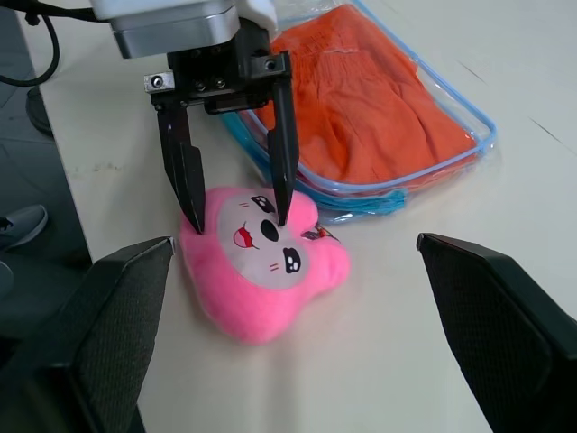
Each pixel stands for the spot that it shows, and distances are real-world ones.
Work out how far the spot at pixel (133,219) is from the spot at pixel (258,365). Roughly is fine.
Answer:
Somewhere around 13 cm.
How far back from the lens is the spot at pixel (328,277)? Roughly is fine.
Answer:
21 cm or so.
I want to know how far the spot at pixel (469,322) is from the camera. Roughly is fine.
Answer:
Approximately 8 cm.
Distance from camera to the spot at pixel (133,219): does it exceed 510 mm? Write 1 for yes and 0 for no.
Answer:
0
